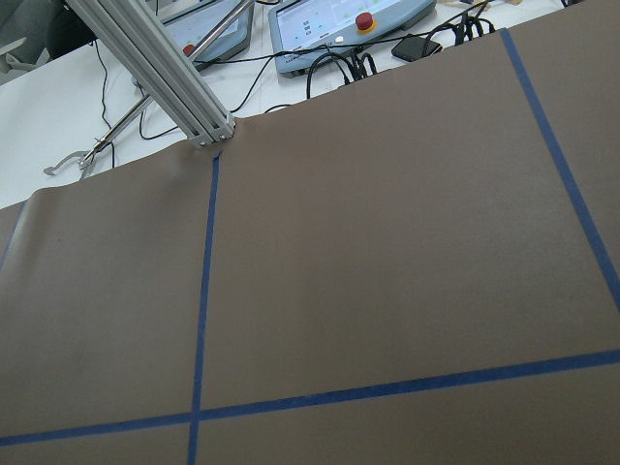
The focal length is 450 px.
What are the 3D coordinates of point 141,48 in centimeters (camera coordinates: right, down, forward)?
(-19.5, -21.0, 51.5)

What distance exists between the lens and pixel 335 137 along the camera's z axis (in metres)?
0.56

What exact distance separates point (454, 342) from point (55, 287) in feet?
1.79

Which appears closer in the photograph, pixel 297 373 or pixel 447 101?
pixel 297 373

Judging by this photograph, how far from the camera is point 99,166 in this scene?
936mm

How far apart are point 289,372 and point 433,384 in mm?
136

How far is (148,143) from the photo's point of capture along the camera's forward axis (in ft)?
2.98

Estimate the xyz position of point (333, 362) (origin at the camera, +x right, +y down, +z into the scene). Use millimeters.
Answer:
(21, 123, 419)

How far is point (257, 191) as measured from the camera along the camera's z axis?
0.57 meters

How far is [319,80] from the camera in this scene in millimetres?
790

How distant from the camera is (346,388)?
402 mm

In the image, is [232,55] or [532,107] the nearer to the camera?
[532,107]

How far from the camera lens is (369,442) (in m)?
0.37

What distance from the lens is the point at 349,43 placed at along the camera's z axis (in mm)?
764

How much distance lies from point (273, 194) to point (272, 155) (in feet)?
0.21

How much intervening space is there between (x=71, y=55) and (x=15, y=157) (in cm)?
37.3

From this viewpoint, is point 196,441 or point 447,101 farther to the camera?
point 447,101

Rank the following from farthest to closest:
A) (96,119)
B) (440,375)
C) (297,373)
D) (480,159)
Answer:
1. (96,119)
2. (480,159)
3. (297,373)
4. (440,375)

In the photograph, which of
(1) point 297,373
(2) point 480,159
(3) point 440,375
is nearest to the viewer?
(3) point 440,375

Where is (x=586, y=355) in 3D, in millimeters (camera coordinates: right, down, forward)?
(212, 95, 343)

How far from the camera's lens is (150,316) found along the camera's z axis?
1.759 feet

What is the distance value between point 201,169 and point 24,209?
1.184 feet

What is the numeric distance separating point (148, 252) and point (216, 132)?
18.9cm
